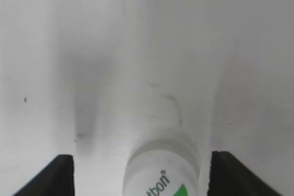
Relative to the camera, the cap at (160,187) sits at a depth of twelve centimetres.
